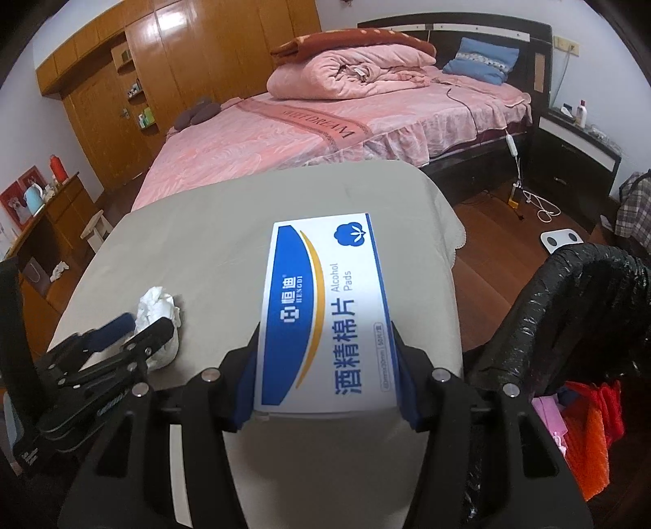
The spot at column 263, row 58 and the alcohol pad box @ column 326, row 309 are 130.1 inches apart.
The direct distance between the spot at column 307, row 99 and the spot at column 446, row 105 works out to 23.7 inches.
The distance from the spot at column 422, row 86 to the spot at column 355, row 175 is 41.4 inches.
